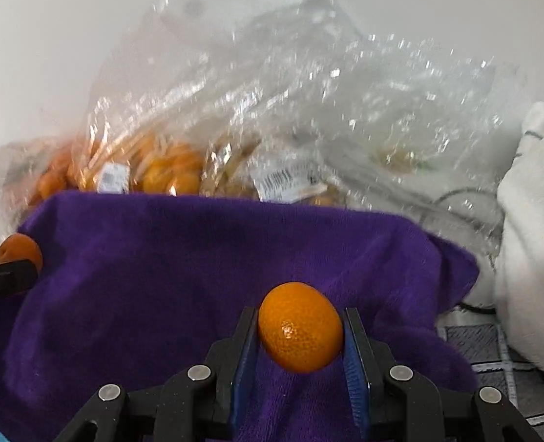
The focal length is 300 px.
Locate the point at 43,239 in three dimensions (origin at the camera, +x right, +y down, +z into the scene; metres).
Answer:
(-0.221, 0.013, 0.228)

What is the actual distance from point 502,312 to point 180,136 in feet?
1.027

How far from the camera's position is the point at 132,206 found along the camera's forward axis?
22.9cm

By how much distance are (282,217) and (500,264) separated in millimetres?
157

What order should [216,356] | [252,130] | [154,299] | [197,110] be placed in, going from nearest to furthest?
[216,356], [154,299], [252,130], [197,110]

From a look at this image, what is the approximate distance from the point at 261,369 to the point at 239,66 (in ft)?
0.832

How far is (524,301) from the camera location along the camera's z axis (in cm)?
12.6

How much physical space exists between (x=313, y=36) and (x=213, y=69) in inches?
3.90

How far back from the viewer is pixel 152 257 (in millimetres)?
220

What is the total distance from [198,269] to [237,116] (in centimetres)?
14.8

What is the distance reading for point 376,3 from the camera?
0.732 ft

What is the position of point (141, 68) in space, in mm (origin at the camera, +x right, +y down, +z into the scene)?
(-137, -157, 262)

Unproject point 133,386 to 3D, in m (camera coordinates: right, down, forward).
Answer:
(-0.086, 0.097, 0.148)

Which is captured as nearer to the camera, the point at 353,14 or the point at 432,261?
the point at 432,261

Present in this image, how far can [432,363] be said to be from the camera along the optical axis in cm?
11.0

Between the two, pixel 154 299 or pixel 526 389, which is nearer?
pixel 526 389

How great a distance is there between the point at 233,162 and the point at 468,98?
206 millimetres

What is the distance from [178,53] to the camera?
25.6 centimetres

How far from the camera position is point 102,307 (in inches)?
7.44

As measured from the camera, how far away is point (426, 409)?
55 mm

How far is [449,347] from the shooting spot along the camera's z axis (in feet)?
0.370

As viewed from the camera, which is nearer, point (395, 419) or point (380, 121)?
point (395, 419)

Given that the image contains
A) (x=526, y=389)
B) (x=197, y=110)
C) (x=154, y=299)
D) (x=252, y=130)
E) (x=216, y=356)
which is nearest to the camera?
(x=216, y=356)
